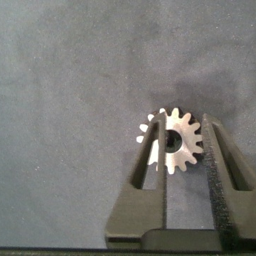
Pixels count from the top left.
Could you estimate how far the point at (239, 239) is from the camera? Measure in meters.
approx. 0.060 m

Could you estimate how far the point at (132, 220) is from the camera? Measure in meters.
approx. 0.068 m

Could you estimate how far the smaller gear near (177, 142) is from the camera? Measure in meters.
approx. 0.157 m

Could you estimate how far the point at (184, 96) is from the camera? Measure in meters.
approx. 0.160 m

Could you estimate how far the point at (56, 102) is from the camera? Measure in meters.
approx. 0.181 m

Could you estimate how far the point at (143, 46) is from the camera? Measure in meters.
approx. 0.161 m

